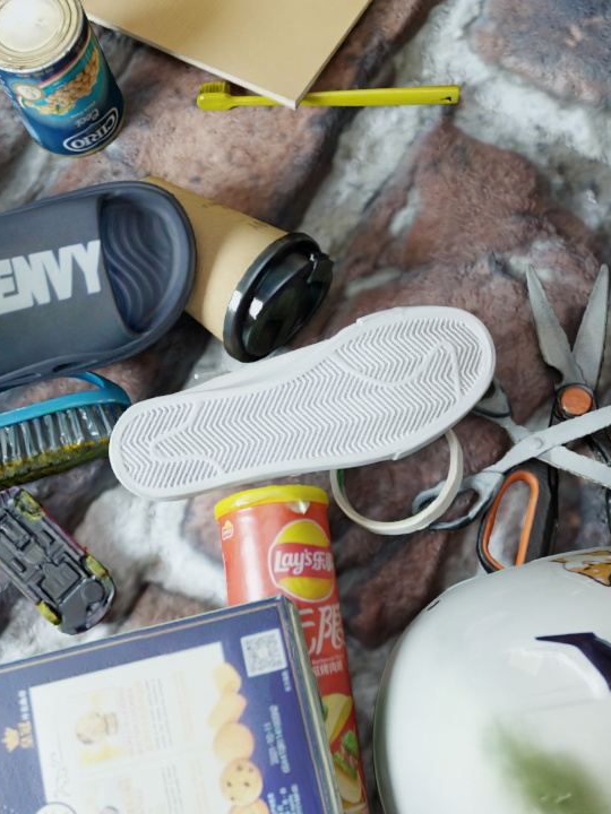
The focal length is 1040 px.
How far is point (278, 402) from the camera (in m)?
0.608
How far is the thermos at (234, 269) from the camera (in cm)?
68.6
